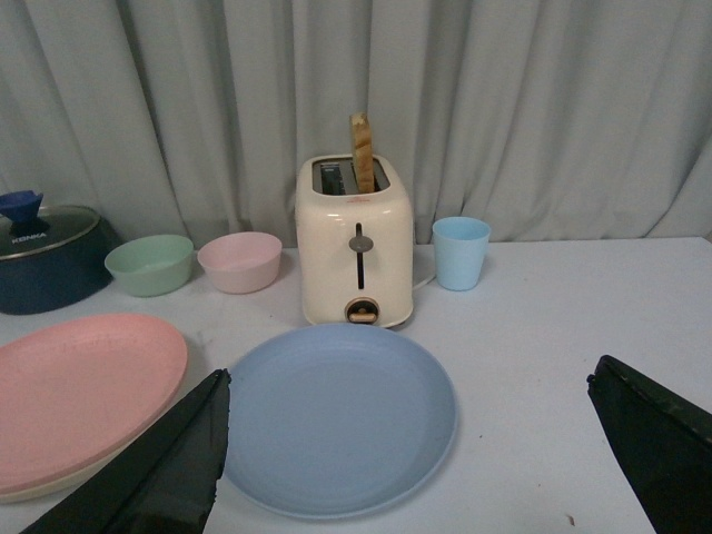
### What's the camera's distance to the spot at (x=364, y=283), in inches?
Its depth is about 19.2 in.

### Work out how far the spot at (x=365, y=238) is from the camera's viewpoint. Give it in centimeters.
45.0 cm, roughly.

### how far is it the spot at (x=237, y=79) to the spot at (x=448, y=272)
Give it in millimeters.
Close to 371 mm.

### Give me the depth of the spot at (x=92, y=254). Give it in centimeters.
I'd estimate 61.2 cm.

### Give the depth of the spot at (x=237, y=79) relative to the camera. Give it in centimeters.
The camera is 56.0 cm from the spot at (x=237, y=79).

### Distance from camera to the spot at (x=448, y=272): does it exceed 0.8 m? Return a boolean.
false

